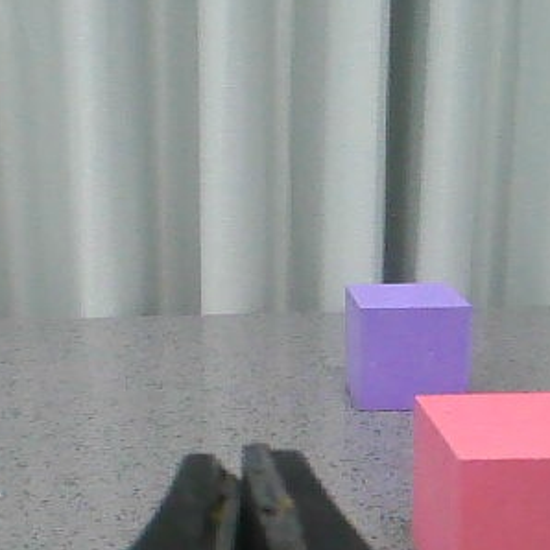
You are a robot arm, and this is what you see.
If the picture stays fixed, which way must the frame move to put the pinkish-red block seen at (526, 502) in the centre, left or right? right
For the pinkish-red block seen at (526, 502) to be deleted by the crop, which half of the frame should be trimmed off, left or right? right
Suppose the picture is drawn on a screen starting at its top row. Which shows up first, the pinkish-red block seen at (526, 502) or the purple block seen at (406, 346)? the purple block
